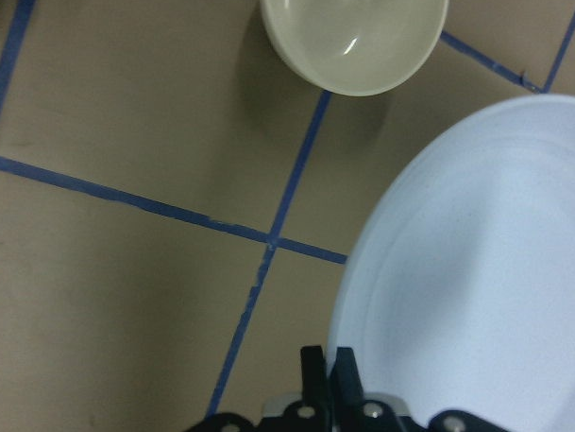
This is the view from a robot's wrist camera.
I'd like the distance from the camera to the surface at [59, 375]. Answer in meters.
0.368 m.
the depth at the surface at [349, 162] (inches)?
16.5 in.
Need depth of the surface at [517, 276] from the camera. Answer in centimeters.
21.7 cm.
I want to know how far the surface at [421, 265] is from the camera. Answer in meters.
0.201 m.
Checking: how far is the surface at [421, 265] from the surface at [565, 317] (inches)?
3.7 in.
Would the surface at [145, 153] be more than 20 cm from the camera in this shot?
Yes.
